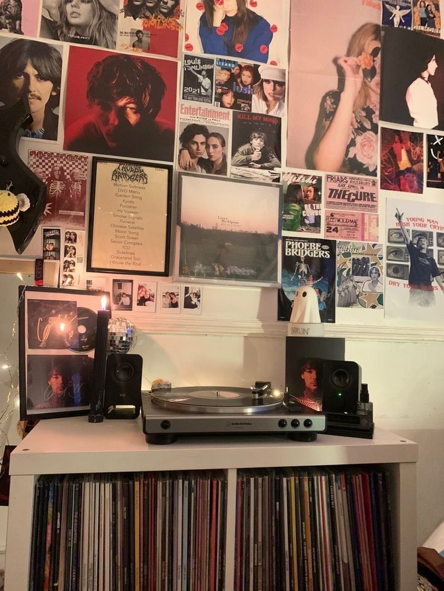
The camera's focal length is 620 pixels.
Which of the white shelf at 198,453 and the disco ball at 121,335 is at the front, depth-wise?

white shelf

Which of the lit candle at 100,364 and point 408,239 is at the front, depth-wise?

lit candle at 100,364

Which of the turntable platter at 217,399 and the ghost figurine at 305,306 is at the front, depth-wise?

turntable platter

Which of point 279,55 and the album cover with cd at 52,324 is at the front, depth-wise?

album cover with cd at 52,324

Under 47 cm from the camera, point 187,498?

No.

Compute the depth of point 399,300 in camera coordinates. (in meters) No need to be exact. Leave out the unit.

1.65

